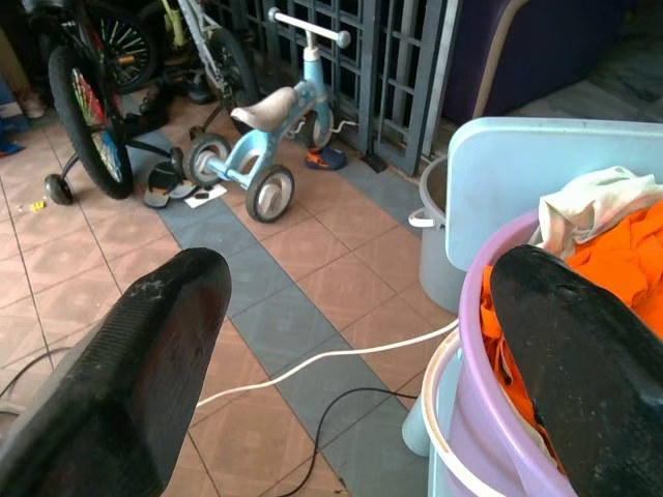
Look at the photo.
**Guess how far the spot at <103, 80> is from the lens. Answer in a sentence.**
In camera coordinates, the spot at <103, 80> has a depth of 1276 millimetres.

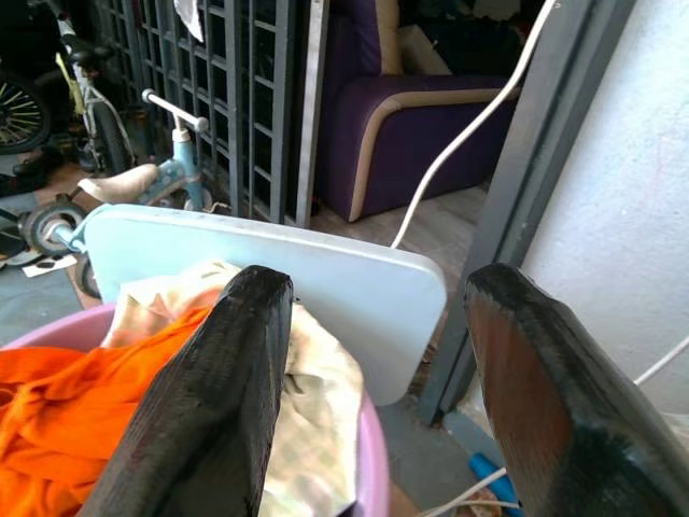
**Guess how far the spot at <479, 462> is from the lens. Answer in a sentence.**
In camera coordinates, the spot at <479, 462> has a depth of 883 millimetres.

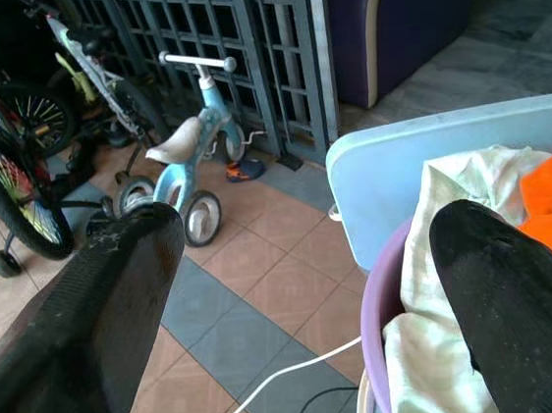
**Guess how far the spot at <284, 102> is from the lens. Answer in a sentence.**
In camera coordinates, the spot at <284, 102> has a depth of 1335 millimetres.

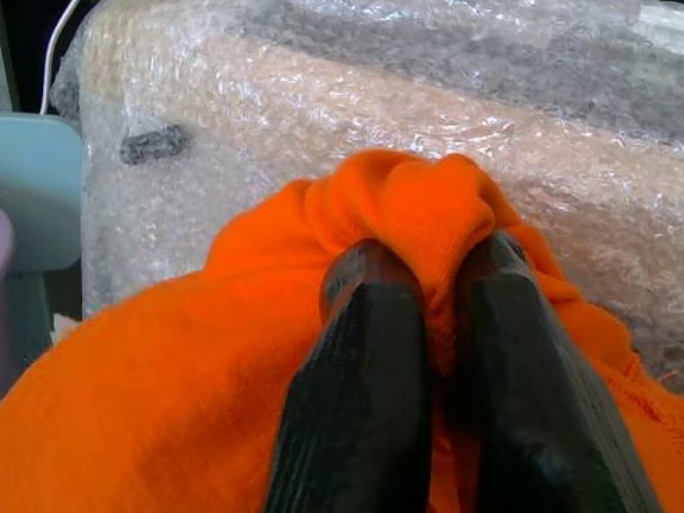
**Guess how far the spot at <259, 299> is from the lens. Answer in a sentence.**
In camera coordinates, the spot at <259, 299> has a depth of 109 millimetres.

